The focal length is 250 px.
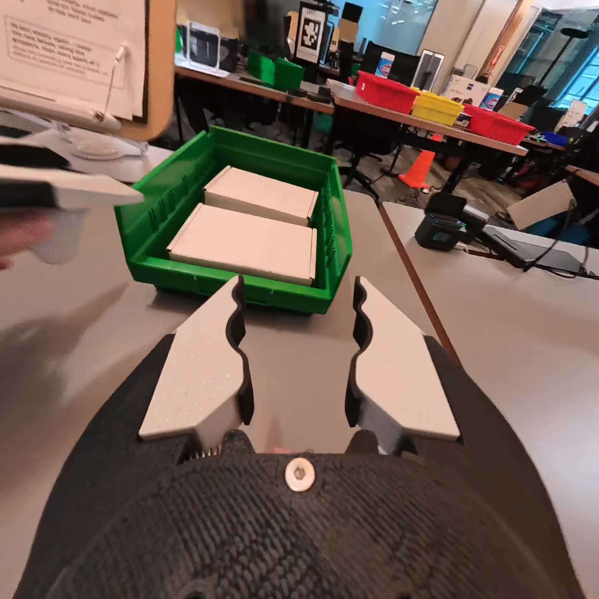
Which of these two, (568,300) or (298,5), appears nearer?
(568,300)

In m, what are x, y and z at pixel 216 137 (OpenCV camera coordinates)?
(-0.136, -0.266, 0.412)

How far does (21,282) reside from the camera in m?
0.257

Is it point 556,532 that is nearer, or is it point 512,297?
point 556,532

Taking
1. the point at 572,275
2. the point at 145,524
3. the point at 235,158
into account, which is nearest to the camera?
the point at 145,524

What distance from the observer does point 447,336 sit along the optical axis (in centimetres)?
34.6

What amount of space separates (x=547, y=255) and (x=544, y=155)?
500.7cm

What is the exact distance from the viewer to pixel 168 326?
262 mm

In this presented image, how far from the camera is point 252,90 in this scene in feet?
4.234

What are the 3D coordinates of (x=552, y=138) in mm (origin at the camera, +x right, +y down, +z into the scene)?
(3666, -2333, 3639)

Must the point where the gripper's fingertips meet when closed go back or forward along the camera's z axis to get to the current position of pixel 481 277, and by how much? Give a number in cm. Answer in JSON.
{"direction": "forward", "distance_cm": 32.6}

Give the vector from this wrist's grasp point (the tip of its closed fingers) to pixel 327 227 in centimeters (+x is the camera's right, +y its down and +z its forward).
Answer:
(3.9, -8.4, 19.1)

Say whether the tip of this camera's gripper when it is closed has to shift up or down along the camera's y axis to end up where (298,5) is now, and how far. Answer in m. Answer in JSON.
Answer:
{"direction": "up", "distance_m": 5.123}

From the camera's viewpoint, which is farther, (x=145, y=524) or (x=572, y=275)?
(x=572, y=275)

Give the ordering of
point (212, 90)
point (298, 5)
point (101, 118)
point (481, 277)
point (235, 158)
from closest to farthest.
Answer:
point (101, 118)
point (235, 158)
point (481, 277)
point (212, 90)
point (298, 5)

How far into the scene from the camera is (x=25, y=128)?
1.555ft

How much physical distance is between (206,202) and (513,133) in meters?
2.011

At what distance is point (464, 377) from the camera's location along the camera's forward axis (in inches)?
2.93

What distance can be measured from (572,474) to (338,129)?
1.941m

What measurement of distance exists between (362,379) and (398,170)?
391.6 cm

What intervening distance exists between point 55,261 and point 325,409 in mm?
242

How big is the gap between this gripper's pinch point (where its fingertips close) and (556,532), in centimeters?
13.0

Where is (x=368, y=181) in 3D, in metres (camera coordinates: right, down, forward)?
(0.722, -1.231, 2.627)

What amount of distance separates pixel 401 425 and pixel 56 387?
0.264 m

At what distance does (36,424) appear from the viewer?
183 millimetres

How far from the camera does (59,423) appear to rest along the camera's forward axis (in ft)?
0.613

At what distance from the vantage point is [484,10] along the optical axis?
4.974 meters
